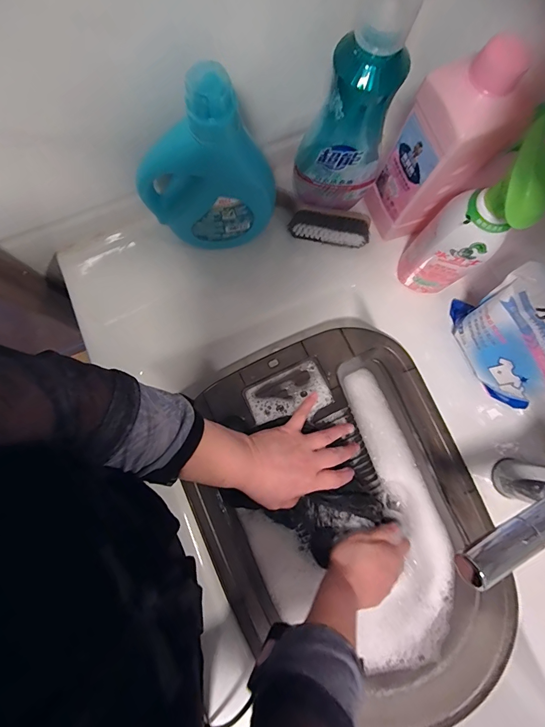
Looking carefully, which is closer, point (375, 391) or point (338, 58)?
point (338, 58)

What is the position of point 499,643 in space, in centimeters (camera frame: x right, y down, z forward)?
(26.4, 32.5, 45.9)

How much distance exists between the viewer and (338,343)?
48.7 centimetres

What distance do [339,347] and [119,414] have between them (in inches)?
11.38

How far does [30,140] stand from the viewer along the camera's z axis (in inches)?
12.60

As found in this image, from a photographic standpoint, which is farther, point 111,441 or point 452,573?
point 452,573

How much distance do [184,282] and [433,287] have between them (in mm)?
339

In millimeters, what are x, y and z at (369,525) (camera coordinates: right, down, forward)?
(126, 211, 498)

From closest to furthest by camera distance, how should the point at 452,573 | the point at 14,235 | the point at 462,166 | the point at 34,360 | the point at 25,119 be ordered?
the point at 34,360 < the point at 25,119 < the point at 462,166 < the point at 14,235 < the point at 452,573

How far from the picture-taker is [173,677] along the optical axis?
21.1cm

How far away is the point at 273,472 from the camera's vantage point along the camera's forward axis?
1.396 ft

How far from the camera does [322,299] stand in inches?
20.16

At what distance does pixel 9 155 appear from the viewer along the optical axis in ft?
1.063

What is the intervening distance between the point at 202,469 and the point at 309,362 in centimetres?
20.0

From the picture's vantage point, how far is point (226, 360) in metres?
0.519

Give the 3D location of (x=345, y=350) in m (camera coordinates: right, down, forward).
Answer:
(0.096, -0.018, 0.488)

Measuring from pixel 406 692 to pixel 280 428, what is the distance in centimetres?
36.7

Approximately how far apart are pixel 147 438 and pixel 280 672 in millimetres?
244

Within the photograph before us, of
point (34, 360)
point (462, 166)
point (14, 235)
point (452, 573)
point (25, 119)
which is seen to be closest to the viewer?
point (34, 360)

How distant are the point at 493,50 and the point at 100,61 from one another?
1.070 feet

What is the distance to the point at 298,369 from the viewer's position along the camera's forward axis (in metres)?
0.495

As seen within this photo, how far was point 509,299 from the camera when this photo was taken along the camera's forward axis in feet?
1.292

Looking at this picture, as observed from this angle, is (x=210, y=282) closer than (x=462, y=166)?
No
